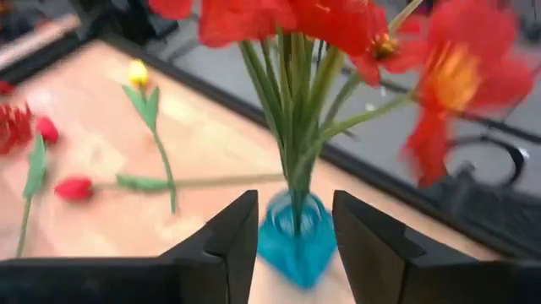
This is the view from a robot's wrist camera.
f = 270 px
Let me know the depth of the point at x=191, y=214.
0.355 meters.

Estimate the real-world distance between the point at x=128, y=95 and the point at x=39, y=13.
1.587 meters.

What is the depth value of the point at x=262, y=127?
0.426 meters.

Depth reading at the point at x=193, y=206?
0.360 meters.

